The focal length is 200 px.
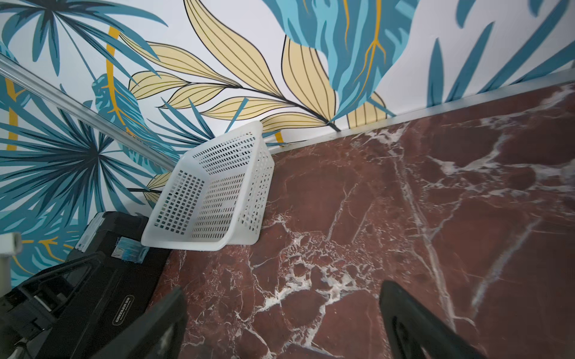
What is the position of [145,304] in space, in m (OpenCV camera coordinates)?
(-0.362, 0.316, 0.533)

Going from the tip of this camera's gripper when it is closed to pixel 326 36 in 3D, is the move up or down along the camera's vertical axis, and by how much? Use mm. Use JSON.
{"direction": "up", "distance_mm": 252}

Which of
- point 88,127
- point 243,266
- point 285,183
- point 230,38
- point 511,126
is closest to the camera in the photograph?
point 511,126

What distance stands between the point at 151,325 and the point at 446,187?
33.6 centimetres

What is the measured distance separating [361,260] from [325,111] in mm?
278

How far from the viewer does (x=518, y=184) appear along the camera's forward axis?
0.231 meters

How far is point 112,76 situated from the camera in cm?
49.2

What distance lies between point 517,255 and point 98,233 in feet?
2.448

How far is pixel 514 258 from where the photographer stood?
20.7 centimetres

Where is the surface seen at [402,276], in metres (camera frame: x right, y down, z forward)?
(0.151, 0.117, 0.253)

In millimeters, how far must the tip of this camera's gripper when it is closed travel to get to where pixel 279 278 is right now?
276

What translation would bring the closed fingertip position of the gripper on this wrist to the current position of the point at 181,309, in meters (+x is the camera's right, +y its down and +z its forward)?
(-0.045, 0.004, -0.007)

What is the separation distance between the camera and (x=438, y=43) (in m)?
0.285

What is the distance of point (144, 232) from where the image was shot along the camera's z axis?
0.515m

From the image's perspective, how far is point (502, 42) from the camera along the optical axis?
267 millimetres

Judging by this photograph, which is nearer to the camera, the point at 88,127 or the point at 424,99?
the point at 424,99

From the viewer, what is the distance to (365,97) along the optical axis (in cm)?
37.9

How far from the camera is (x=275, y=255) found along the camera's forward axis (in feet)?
1.231

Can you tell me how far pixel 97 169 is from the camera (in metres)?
0.646

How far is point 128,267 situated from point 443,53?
2.490 ft

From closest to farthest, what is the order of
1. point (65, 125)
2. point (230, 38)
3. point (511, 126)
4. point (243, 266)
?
point (511, 126)
point (230, 38)
point (243, 266)
point (65, 125)

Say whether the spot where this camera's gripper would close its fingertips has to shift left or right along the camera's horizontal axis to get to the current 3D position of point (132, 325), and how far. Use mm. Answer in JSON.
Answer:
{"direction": "left", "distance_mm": 51}

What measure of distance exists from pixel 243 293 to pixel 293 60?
0.404m

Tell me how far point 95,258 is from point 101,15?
40.4 cm

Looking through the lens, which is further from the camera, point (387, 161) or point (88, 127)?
point (88, 127)

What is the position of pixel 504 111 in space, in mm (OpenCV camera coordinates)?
(302, -82, 274)

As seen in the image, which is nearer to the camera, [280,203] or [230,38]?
[230,38]
